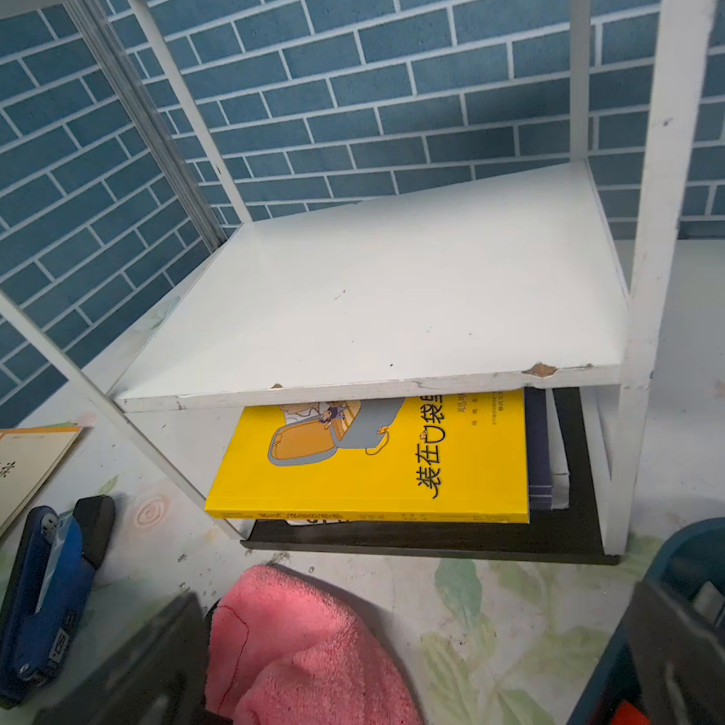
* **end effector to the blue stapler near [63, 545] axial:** 20.7 centimeters
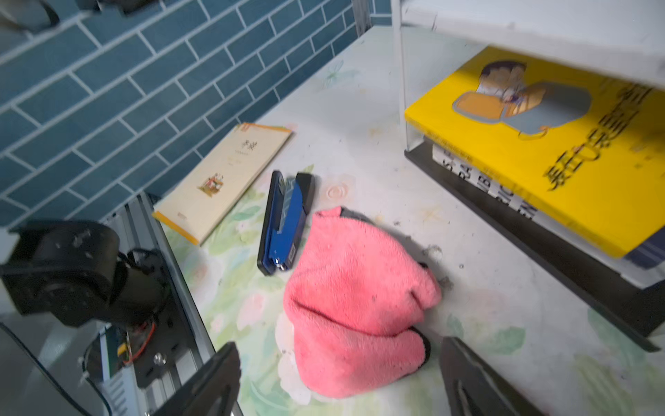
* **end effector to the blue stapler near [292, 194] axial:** 25.0 centimeters
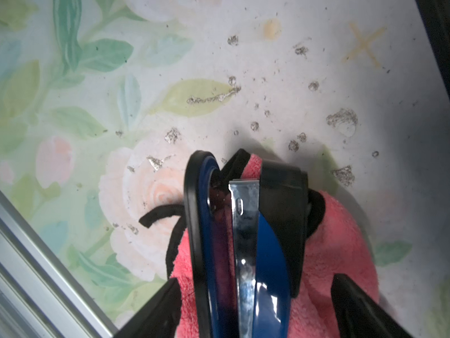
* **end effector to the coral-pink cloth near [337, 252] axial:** 1.4 centimeters
